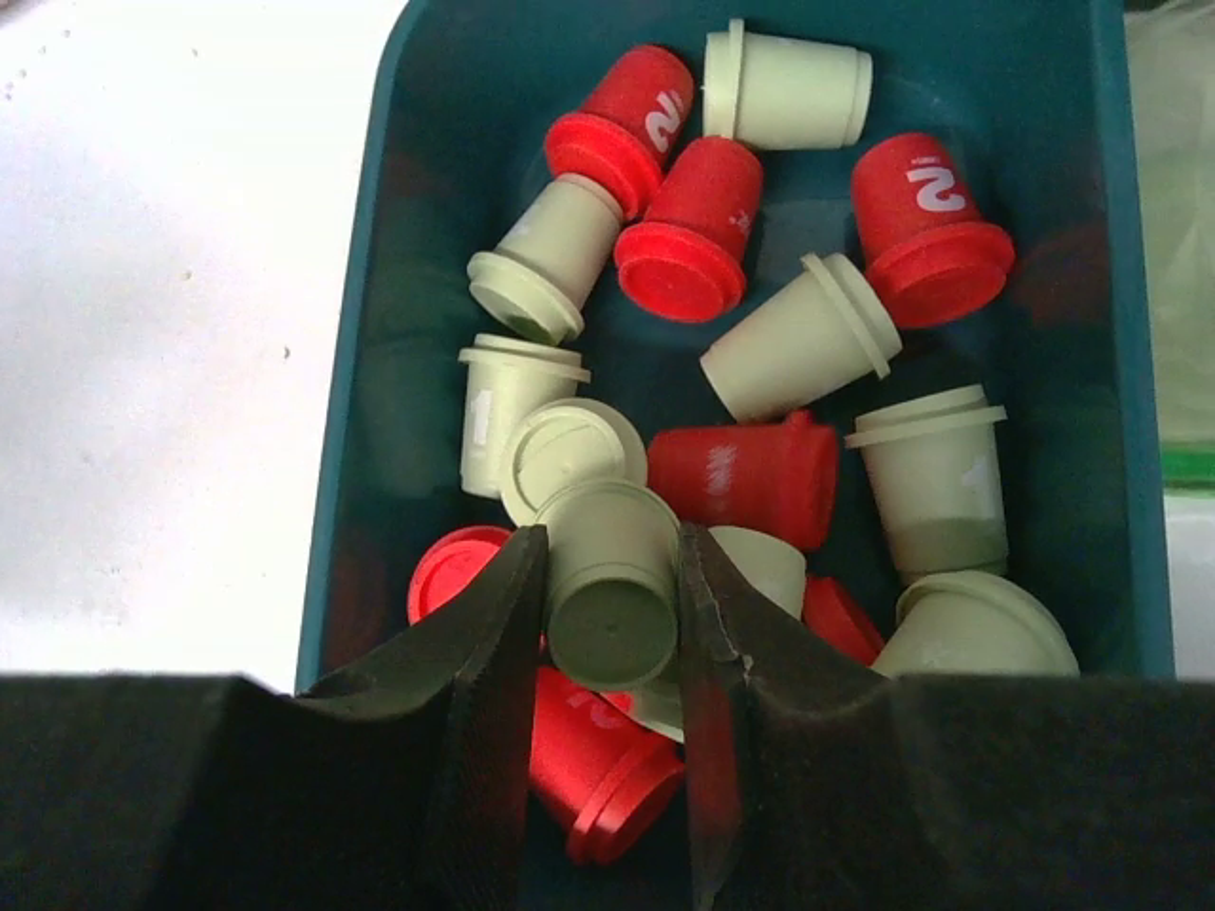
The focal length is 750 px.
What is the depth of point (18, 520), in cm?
27.4
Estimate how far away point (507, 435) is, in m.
0.20
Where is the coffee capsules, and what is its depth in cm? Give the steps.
Pixel: (731, 475)
Endpoints: (652, 440), (835, 489)
Size in pixels = √((835 - 652)² + (489 - 440)²) = 189 px
Physical size ≈ 4.7 cm
Distance = focal length · physical size / size in pixels = 750 · 4.7 / 189 = 18.7 cm
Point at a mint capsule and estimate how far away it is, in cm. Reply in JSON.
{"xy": [608, 617], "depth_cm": 12.3}
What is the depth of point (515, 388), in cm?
19.9
